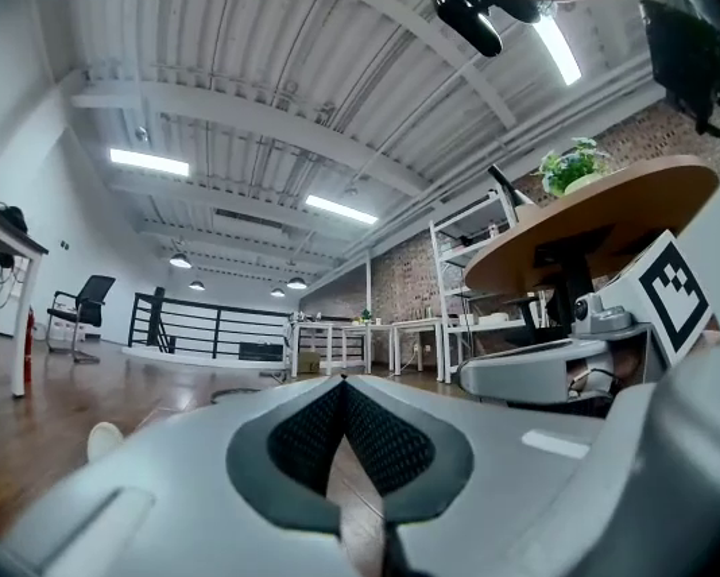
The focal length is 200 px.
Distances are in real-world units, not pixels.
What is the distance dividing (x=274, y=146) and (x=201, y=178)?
1577 millimetres

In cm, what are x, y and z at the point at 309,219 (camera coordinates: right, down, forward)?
(-102.9, -143.0, 394.0)

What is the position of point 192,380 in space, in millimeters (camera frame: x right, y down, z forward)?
(-1659, 962, 1571)

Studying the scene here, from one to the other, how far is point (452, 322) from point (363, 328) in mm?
1360

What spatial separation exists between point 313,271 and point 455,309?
503.2 cm

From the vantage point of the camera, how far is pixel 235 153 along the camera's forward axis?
7.589 feet

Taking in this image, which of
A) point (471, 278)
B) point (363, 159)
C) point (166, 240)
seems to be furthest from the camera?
point (166, 240)

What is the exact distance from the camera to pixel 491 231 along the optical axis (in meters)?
2.139

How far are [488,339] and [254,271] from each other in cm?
666.9

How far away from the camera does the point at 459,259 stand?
244.2cm

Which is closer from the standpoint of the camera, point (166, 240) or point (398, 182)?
point (398, 182)

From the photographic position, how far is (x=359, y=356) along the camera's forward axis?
435.8 centimetres

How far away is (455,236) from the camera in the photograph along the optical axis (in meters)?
2.761

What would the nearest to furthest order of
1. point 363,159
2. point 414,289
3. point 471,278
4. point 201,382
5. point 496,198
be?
point 471,278 → point 201,382 → point 496,198 → point 363,159 → point 414,289

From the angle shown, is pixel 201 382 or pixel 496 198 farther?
pixel 496 198

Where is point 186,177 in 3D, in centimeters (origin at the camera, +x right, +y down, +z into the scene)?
(-299.1, -192.6, 252.4)

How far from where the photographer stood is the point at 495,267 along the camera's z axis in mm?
585

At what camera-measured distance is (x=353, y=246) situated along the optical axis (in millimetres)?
4835

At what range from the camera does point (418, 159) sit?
2.691 meters

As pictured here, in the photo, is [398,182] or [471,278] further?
[398,182]

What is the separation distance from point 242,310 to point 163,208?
3.144 m

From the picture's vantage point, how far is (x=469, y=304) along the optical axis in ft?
8.733

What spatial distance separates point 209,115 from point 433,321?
138.52 inches
